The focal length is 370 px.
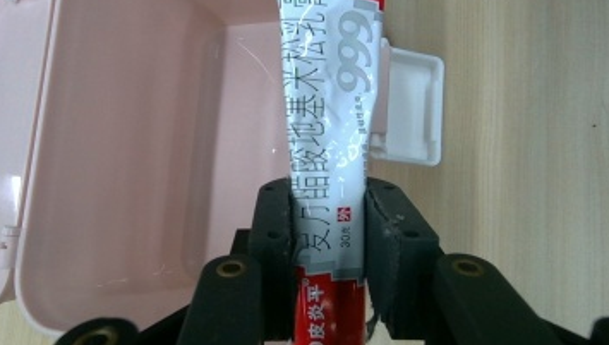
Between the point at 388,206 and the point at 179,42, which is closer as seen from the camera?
the point at 388,206

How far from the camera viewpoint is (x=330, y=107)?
0.275ft

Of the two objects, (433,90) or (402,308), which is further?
(433,90)

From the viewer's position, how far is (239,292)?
63 mm

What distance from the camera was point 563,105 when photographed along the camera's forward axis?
0.23 metres

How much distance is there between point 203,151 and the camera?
0.29m

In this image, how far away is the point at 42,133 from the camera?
7.12 inches

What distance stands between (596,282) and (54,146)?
30.8 centimetres

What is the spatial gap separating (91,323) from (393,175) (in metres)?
0.22

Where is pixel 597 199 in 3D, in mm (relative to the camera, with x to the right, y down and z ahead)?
(174, 16, 222)

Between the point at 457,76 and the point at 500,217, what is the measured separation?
0.319ft

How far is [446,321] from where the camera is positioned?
0.06 meters

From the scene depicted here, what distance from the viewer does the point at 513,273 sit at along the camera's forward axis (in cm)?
22.6

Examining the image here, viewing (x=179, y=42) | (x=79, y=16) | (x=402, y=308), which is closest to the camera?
(x=402, y=308)

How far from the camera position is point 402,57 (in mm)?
153

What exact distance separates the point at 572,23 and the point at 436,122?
0.16 meters

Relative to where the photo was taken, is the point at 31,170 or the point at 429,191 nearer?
the point at 31,170

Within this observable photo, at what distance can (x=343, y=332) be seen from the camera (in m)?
0.09

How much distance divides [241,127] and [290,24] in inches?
8.46

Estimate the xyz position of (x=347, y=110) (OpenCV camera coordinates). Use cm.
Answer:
(1.0, -1.4, 8.5)

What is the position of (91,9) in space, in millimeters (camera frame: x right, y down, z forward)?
(-119, -91, 206)

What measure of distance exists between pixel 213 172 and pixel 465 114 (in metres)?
0.19

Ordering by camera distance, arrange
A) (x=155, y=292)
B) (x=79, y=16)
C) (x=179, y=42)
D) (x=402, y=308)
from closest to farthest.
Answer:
(x=402, y=308)
(x=79, y=16)
(x=155, y=292)
(x=179, y=42)
